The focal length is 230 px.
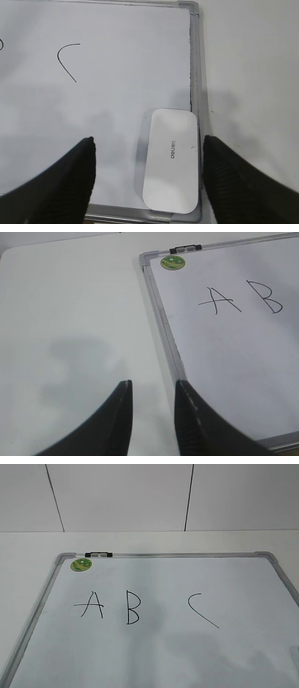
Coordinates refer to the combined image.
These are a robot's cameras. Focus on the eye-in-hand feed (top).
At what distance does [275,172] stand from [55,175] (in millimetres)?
301

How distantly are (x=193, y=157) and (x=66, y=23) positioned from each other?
375 mm

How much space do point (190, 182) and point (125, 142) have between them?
4.10 inches

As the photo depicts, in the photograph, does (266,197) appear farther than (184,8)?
No

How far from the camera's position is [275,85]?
38.4 centimetres

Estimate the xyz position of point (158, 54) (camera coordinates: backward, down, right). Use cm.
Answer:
(-42.0, -9.0, 1.5)

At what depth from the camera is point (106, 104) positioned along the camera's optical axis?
35.3 centimetres

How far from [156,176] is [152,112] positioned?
111 mm

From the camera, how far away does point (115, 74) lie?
390 millimetres

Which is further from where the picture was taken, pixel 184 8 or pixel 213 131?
pixel 184 8

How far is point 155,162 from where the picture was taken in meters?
0.267

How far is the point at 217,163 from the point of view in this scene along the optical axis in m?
0.099

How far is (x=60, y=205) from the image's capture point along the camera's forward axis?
75mm

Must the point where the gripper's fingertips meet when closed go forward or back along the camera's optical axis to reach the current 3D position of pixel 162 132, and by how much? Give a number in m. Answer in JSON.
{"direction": "forward", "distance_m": 0.169}

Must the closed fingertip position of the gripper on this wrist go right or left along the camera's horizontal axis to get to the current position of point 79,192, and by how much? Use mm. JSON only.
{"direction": "left", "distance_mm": 28}

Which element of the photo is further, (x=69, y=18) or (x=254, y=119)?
(x=69, y=18)

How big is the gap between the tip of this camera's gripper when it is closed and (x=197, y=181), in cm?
15.8

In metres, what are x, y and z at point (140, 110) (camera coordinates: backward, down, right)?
(-0.347, 0.010, -0.015)

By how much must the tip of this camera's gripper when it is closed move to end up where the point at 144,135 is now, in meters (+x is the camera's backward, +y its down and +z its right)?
(-0.202, 0.020, -0.007)

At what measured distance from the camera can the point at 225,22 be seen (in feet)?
1.578

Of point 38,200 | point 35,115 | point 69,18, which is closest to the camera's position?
point 38,200

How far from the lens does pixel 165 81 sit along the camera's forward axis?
38.2 centimetres

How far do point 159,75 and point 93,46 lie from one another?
0.141 meters

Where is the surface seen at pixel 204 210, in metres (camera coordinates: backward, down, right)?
(-0.260, 0.121, 0.060)

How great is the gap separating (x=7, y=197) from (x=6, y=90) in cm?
35.8

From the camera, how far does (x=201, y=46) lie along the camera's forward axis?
17.29 inches

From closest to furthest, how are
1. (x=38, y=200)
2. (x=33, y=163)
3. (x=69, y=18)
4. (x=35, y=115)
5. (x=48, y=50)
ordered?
(x=38, y=200)
(x=33, y=163)
(x=35, y=115)
(x=48, y=50)
(x=69, y=18)
